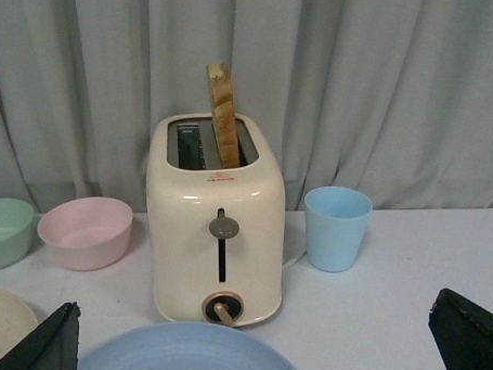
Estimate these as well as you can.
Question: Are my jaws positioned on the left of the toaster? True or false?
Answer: False

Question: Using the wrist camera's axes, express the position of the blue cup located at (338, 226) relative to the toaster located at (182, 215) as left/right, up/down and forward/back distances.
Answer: Right: 165 millimeters, then down: 14 millimeters, then forward: 106 millimeters

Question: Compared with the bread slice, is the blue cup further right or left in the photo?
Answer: Right

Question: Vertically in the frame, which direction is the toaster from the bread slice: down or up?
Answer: Down

